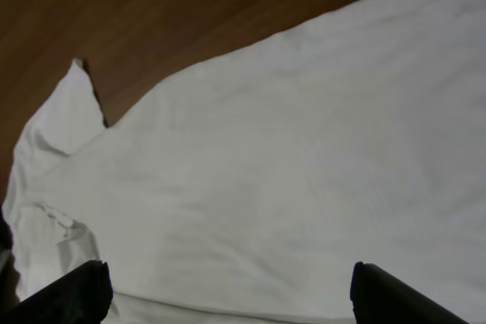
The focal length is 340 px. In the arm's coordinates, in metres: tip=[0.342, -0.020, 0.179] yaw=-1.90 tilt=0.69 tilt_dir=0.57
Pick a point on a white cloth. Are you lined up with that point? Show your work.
White cloth: at (355, 143)
Going straight down, the gripper lands at: (369, 195)
Gap right in the picture ~ -0.010 m
Gap up in the picture ~ 0.039 m
Picture right, in the arm's axes = (cos(yaw), sin(yaw)) = (cos(-1.90), sin(-1.90)) = (-0.323, -0.946)
Picture up, in the arm's axes = (-sin(yaw), cos(yaw)) = (0.946, -0.323)
Move = gap right * picture right + gap up * picture up = -0.010 * (-0.323, -0.946) + 0.039 * (0.946, -0.323) = (0.040, -0.003) m
Goal = tip + move = (0.342, -0.020) + (0.040, -0.003) = (0.382, -0.023) m
Length of the move = sqrt(0.040**2 + (-0.003)**2) = 0.040 m
Lined up (within 0.02 m)? 0.040 >= 0.02, so no
